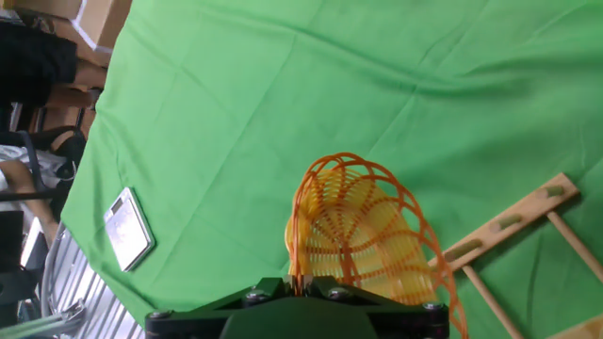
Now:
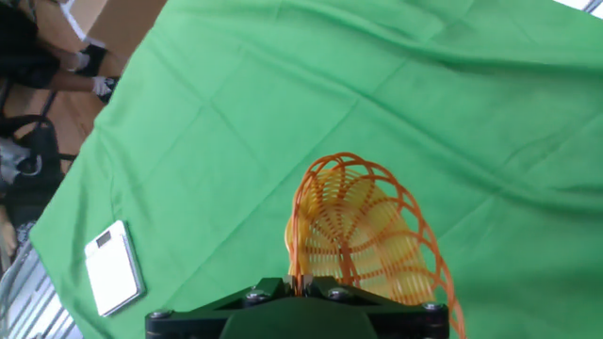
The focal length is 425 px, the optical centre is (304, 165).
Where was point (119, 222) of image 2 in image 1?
[126, 189]
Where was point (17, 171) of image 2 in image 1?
[58, 179]
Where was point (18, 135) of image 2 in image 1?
[54, 145]
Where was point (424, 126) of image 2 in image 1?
[352, 46]
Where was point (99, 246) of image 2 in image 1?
[114, 212]
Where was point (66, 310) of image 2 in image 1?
[97, 273]
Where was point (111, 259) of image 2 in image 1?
[125, 222]
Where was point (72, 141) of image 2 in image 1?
hidden
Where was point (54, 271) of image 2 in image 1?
[83, 243]
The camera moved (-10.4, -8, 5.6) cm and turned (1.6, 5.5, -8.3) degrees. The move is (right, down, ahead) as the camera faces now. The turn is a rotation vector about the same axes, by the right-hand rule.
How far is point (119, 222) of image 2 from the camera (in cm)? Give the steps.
In image 1: (126, 189)
Lens distortion: small
Corrected for the turn = (126, 189) rotated by (-1.6, -5.5, 8.3) degrees = (73, 172)
Parallax in y = 172 − 222 = -50 px
Pixels from centre = 172 − 165 = 7 px
Depth = (focal length × move down − pixels from centre × move ahead) ÷ parallax = (425 × (-8) − 7 × 5.6) ÷ (-50) = (-3400 − 39.2) ÷ (-50) = -3439.2 ÷ (-50) = 68.8 cm
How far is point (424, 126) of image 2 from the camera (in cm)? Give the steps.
In image 1: (352, 46)
Lens distortion: small
Corrected for the turn = (352, 46) rotated by (-1.6, -5.5, 8.3) degrees = (326, 65)
Parallax in x = 326 − 424 = -98 px
Pixels from centre = 326 − 304 = 22 px
Depth = (focal length × move right − pixels from centre × move ahead) ÷ parallax = (425 × (-10.4) − 22 × 5.6) ÷ (-98) = (-4420 − 123.2) ÷ (-98) = -4543.2 ÷ (-98) = 46.4 cm
